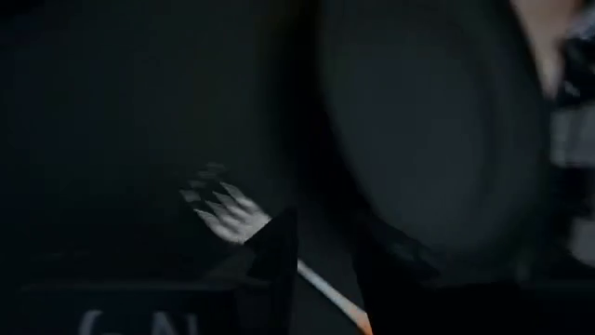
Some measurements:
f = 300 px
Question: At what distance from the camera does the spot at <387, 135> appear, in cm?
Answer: 21.8 centimetres from the camera.

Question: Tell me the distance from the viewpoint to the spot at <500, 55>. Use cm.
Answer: Its depth is about 28.2 centimetres.

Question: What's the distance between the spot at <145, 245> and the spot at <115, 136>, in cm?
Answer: Roughly 5.3 centimetres in a straight line.

